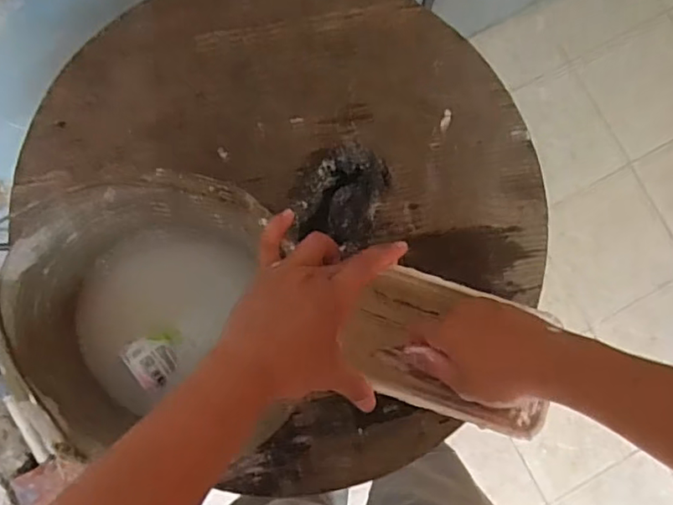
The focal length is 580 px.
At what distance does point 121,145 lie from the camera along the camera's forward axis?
640 mm

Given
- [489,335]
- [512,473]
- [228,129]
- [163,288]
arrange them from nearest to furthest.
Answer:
[489,335], [163,288], [228,129], [512,473]

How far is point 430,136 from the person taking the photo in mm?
662

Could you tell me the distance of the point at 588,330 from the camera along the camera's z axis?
1383 millimetres

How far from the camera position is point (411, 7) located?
0.679 metres

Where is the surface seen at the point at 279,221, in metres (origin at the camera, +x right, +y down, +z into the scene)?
(-0.047, -0.026, 0.477)

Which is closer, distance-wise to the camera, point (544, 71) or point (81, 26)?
point (81, 26)

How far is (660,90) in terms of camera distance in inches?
58.02

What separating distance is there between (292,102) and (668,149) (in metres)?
1.206

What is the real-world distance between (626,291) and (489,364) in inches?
44.77

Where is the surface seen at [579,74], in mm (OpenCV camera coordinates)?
(615, -451, 1456)

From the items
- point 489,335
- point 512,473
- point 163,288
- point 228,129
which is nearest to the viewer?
point 489,335

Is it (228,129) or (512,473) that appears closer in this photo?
(228,129)

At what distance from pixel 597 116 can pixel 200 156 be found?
45.35 inches

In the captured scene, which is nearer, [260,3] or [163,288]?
[163,288]

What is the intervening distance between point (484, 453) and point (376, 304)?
0.907 meters

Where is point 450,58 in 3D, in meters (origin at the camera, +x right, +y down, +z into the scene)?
(0.133, -0.226, 0.671)

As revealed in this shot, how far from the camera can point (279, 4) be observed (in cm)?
66.7

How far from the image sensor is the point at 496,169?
0.659 m

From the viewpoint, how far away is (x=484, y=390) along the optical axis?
0.449m

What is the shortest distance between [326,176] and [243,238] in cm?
17.1

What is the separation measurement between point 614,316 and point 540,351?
110.7 centimetres

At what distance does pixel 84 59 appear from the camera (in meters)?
0.637
